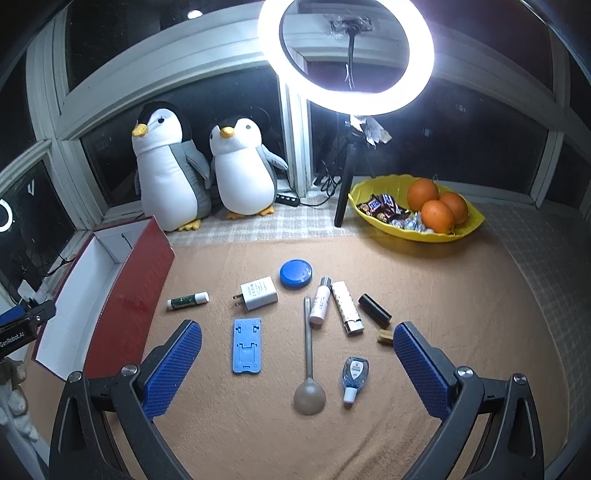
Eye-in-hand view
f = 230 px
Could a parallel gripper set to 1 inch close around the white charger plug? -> No
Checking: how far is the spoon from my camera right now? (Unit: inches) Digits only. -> 8.9
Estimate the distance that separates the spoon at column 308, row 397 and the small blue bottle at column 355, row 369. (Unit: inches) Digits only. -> 2.5
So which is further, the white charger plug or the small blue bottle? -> white charger plug
